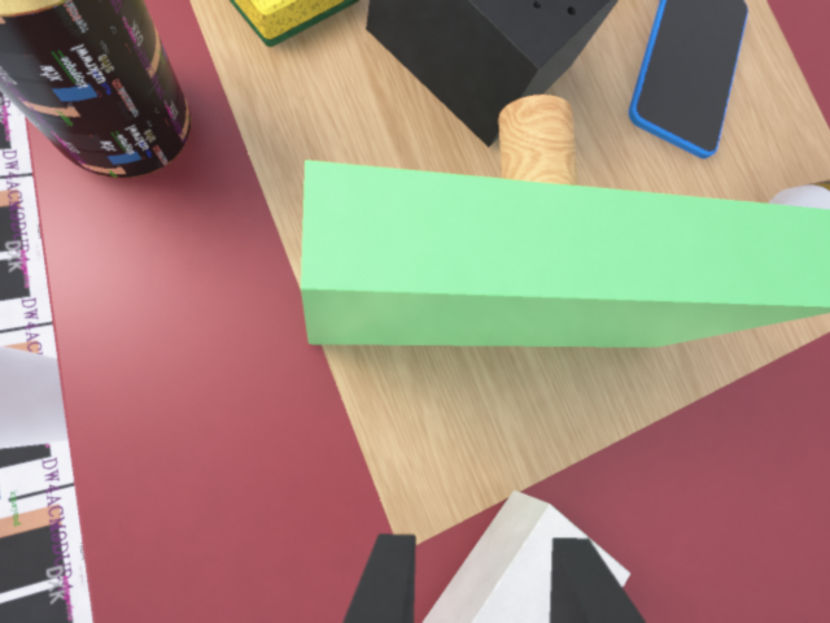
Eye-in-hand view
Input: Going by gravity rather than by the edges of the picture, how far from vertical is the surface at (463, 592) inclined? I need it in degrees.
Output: 0
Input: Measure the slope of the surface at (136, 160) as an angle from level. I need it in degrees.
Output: 90
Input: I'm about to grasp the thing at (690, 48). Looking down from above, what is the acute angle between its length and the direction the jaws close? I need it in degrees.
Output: 72
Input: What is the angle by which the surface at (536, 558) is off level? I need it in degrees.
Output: 0
